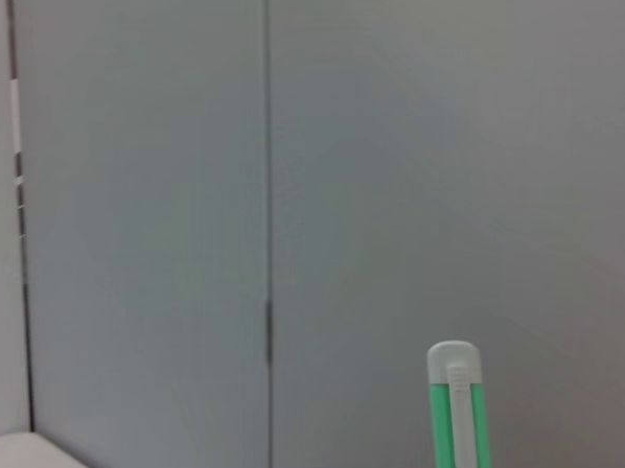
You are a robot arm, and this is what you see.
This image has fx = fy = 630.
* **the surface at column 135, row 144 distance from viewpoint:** 0.555 meters
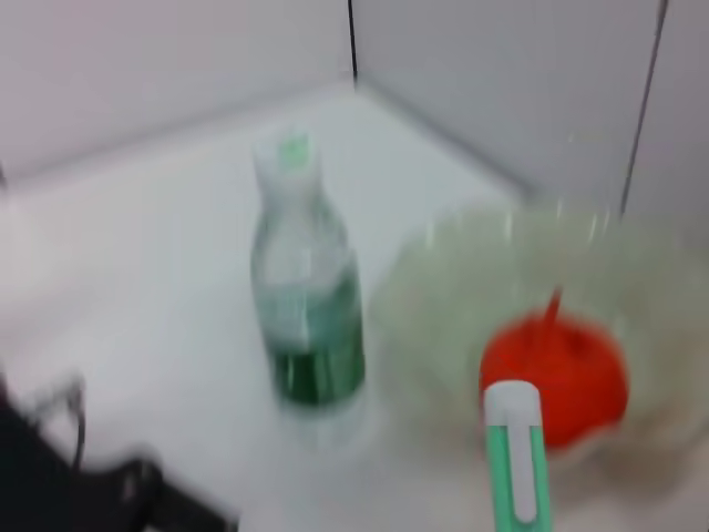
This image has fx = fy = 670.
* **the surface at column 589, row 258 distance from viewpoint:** 0.466 meters
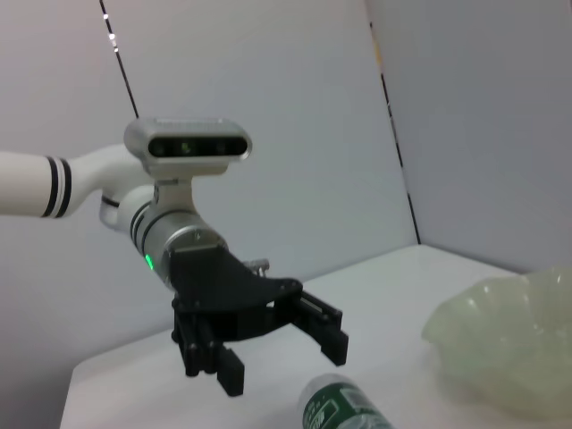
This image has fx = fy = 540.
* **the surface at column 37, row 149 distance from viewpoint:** 0.766 meters
